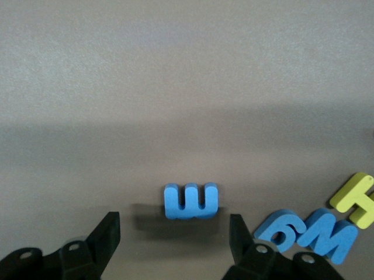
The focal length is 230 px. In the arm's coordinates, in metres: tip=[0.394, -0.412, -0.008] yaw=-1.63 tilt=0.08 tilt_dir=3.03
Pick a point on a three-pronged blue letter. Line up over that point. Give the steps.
Three-pronged blue letter: pixel (191, 201)
Spot straight below the gripper: (174, 226)
Offset right in the image ~ 0.013 m
Offset up in the image ~ 0.023 m
Image right, in the arm's axes = (cos(yaw), sin(yaw)) = (cos(-1.63), sin(-1.63)) = (-0.059, -0.998)
Image up, in the arm's axes = (-sin(yaw), cos(yaw)) = (0.998, -0.059)
Move = offset right * image right + offset up * image up = 0.013 * (-0.059, -0.998) + 0.023 * (0.998, -0.059) = (0.022, -0.014) m
New position = tip + move = (0.394, -0.412) + (0.022, -0.014) = (0.416, -0.426) m
Length of the move = sqrt(0.022**2 + (-0.014)**2) = 0.026 m
Lined up before moving (within 0.02 m)? 0.026 >= 0.02, so no
